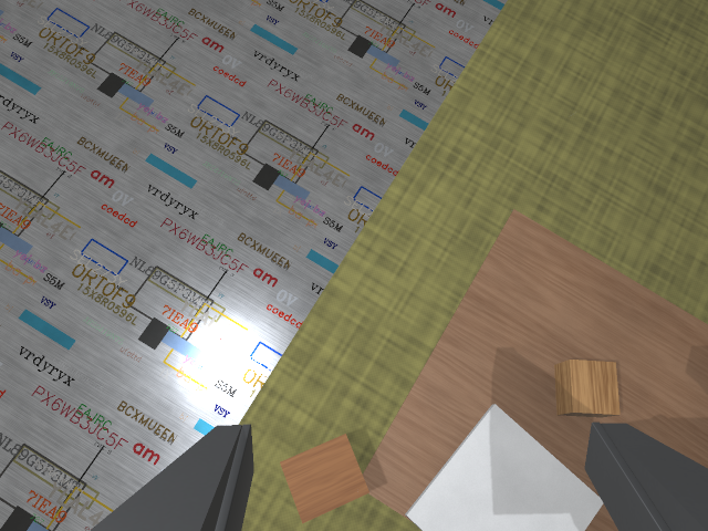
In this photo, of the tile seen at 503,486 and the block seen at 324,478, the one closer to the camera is the block.
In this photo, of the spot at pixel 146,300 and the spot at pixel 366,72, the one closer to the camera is the spot at pixel 146,300.
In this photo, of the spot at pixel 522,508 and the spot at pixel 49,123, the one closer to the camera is the spot at pixel 522,508.
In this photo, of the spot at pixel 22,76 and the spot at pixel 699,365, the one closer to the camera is the spot at pixel 699,365.
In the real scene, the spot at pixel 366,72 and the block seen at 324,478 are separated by 101.1 cm, point to point.
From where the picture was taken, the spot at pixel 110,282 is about 106.9 cm away.
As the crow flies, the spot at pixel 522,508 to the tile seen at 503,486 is 1.9 cm.
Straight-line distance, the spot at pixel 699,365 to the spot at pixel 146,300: 85.1 cm.
